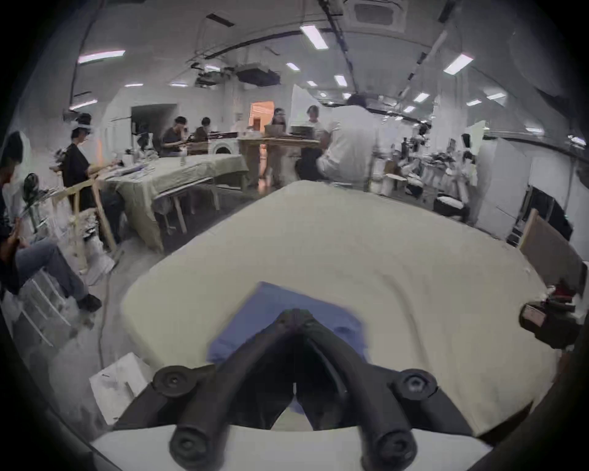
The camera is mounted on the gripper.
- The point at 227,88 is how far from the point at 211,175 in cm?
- 698.0 cm.
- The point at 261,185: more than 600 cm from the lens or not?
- No.
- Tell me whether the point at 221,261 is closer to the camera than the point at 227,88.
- Yes.
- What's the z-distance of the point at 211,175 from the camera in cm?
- 134.5 cm.
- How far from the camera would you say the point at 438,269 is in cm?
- 42.9 cm.
